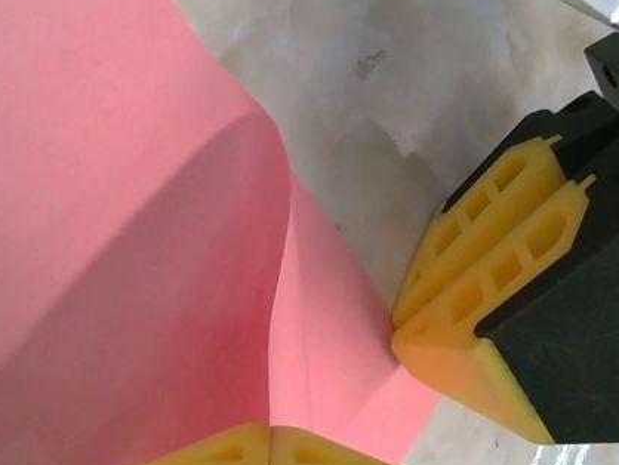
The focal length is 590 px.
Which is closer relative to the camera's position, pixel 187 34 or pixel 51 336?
pixel 51 336

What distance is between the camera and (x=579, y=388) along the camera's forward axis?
0.383 feet

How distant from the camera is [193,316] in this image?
128 millimetres

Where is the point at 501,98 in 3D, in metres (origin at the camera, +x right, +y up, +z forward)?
(0.066, 0.046, 0.207)

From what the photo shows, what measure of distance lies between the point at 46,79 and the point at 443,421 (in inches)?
5.52

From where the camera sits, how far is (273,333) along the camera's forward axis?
0.140m

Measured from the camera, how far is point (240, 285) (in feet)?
0.447

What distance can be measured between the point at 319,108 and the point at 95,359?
85 mm

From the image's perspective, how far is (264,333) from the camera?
0.456 ft

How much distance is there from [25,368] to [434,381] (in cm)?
9.6

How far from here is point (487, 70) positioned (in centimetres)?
20.4

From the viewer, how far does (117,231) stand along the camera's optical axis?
0.391ft

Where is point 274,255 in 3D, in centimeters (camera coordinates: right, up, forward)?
(-0.9, -0.6, 14.3)

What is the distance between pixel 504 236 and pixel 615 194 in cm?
3.5

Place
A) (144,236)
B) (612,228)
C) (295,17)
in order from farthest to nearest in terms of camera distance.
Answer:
1. (295,17)
2. (144,236)
3. (612,228)

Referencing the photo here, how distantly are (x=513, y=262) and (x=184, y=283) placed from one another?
0.070m

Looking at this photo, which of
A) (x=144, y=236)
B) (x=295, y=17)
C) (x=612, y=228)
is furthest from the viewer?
(x=295, y=17)

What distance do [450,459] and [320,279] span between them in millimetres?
72

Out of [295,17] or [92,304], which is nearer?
[92,304]

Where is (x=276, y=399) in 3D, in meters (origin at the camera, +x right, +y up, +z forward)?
(-0.008, -0.040, 0.138)

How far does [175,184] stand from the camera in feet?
0.421

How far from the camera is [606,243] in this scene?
0.102m

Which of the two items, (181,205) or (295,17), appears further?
(295,17)
